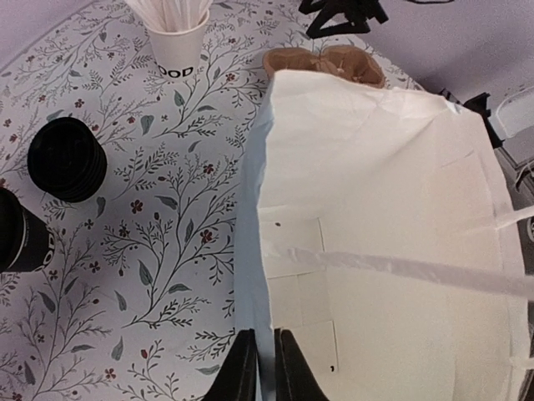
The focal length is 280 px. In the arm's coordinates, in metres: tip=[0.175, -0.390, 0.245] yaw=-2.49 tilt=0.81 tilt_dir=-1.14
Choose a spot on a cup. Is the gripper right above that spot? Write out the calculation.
Cup: at (177, 50)
Where the gripper would land: (221, 307)
Gap right in the image ≈ -0.083 m
Gap up in the image ≈ 0.308 m
Image right, in the arm's axes = (cos(yaw), sin(yaw)) = (cos(-2.49), sin(-2.49)) = (-0.795, -0.606)
Image up, in the arm's axes = (-sin(yaw), cos(yaw)) = (0.606, -0.795)
Move = gap right · image right + gap up · image up = -0.083 · (-0.795, -0.606) + 0.308 · (0.606, -0.795) = (0.253, -0.195) m
New position = tip + move = (0.175, -0.390) + (0.253, -0.195) = (0.428, -0.585) m
Length of the move = √(0.253² + (-0.195)²) = 0.319 m
Lined up (within 0.02 m)? 0.319 ≥ 0.02, so no
